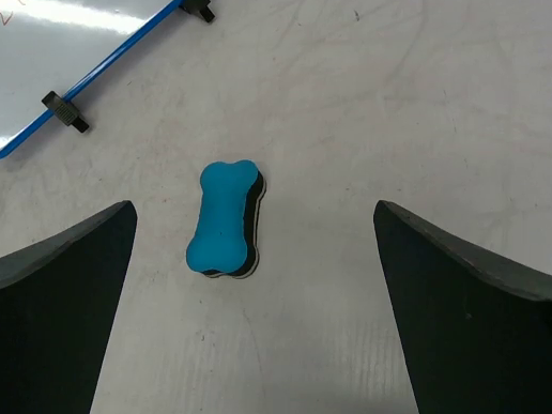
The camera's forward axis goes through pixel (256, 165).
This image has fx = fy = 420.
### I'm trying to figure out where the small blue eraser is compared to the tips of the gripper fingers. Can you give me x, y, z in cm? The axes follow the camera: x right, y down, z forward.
[-1.8, 3.1, 9.3]

